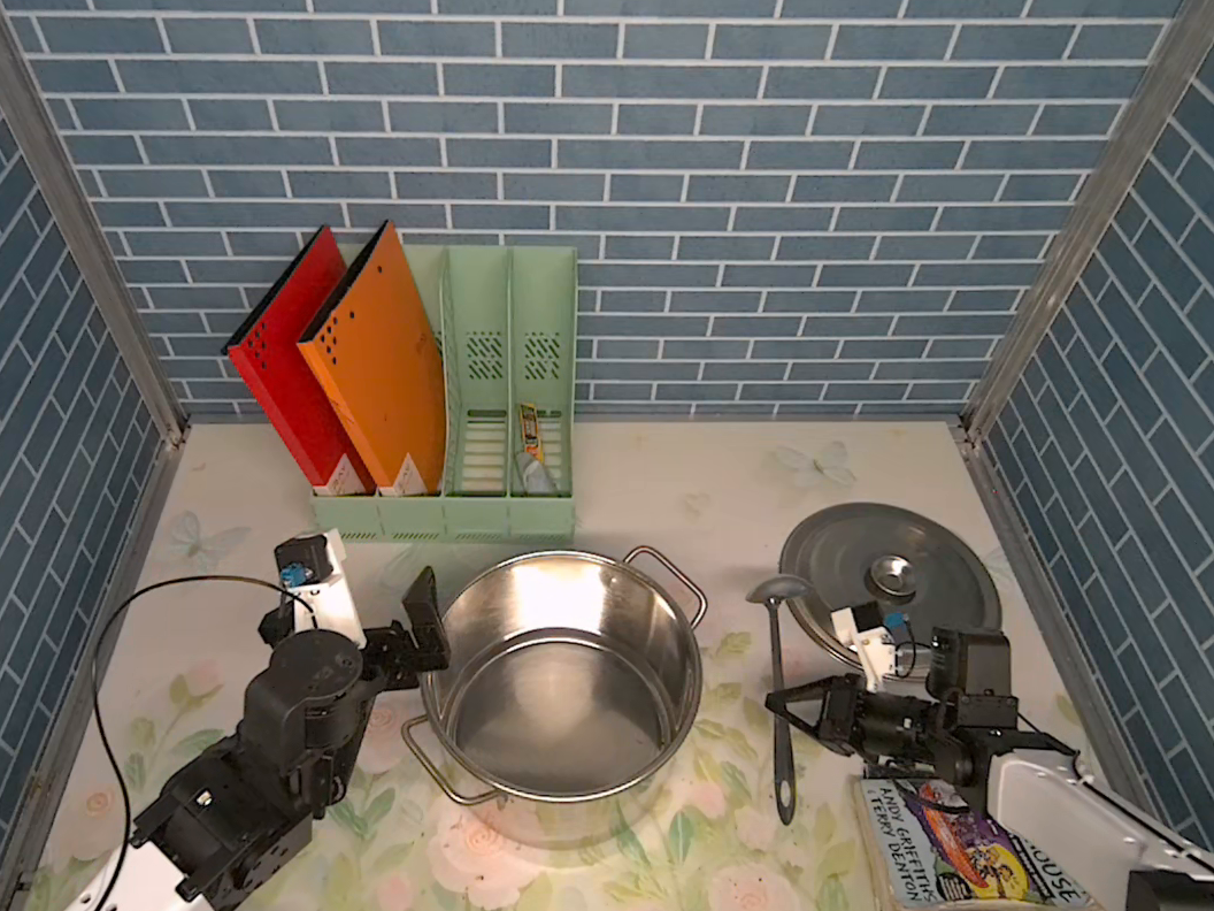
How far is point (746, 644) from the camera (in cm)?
100.0
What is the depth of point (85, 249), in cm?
101.6
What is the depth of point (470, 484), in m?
1.146
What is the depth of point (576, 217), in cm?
101.7
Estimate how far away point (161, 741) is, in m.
0.922
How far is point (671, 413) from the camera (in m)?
1.271
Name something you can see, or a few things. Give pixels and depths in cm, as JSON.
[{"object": "red folder", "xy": [267, 344], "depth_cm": 90.6}, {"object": "small item in organizer", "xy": [537, 474], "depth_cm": 114.7}, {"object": "green file organizer", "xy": [507, 321], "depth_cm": 110.6}, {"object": "orange folder", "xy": [375, 351], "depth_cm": 90.9}]
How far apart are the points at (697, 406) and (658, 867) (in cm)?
66.4
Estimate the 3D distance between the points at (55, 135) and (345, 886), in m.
0.854
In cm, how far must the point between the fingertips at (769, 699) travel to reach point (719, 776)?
10.9
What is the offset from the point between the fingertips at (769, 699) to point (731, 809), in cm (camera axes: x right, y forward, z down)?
-3.5, 1.4, 11.6
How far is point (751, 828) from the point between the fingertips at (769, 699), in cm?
13.5
